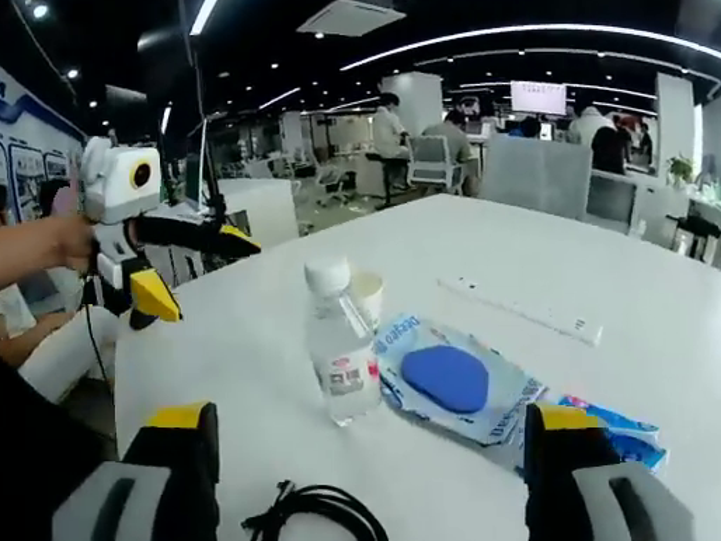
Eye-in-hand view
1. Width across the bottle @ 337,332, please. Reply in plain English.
Probably around 0.051 m.
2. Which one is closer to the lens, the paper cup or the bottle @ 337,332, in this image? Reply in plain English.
The bottle is closer to the camera.
